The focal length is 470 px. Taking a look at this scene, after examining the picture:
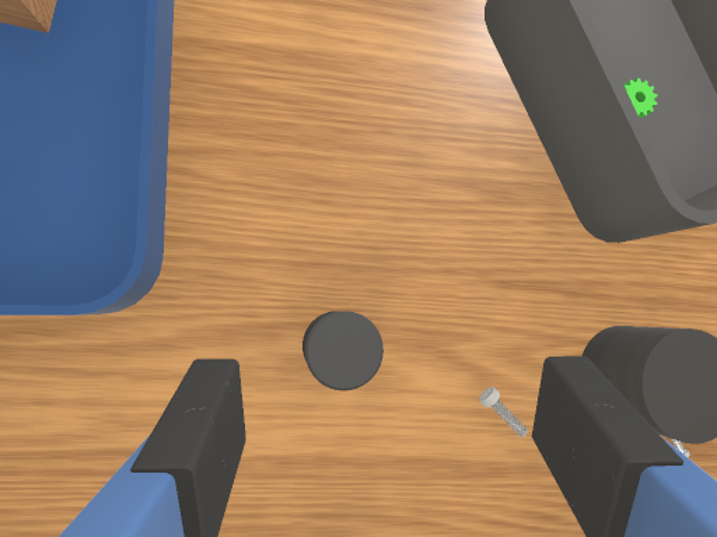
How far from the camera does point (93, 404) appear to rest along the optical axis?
23.4cm

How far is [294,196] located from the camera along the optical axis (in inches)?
10.19

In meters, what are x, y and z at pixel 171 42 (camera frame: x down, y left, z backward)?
(-0.123, 0.102, -0.254)

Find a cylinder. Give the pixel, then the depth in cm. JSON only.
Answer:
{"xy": [342, 350], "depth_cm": 21.9}

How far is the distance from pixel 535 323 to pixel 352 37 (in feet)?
0.65

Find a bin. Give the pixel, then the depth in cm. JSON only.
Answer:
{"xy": [602, 113], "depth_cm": 23.3}

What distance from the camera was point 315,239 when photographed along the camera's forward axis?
25.9cm

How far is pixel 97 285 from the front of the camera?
9.30 inches

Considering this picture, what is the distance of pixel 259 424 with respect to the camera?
0.805 ft

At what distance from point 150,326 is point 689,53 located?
37.1 centimetres

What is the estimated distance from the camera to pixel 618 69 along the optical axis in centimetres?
29.5

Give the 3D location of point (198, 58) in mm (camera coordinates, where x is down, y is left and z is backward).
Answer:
(-116, 88, -257)

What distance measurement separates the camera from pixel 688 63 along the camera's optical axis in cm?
30.3

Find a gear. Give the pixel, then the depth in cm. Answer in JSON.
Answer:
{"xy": [640, 97], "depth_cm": 28.5}

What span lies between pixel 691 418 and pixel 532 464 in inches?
3.27

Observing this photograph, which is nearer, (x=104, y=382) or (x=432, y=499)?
(x=104, y=382)

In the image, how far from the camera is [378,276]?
262mm

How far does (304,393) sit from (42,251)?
0.494ft

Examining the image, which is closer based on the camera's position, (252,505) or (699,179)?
(252,505)

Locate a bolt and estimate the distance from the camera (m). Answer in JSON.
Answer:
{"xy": [502, 410], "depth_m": 0.258}
